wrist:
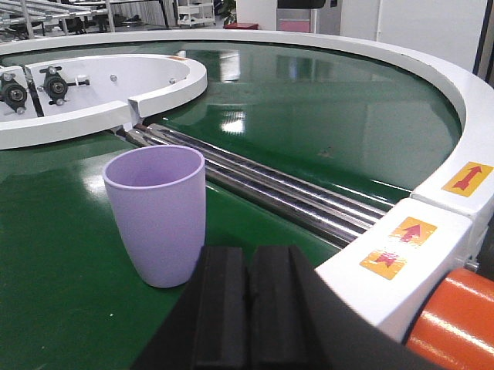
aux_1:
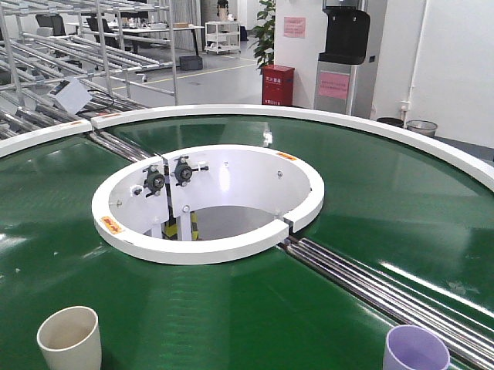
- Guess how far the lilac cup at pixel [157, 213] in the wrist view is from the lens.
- 27.1 cm from the camera.
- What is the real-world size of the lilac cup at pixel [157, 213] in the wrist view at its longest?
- I'd put the lilac cup at pixel [157, 213] in the wrist view at 11.8 cm.
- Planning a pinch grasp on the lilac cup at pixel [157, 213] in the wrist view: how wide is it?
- It measures about 6.8 cm.
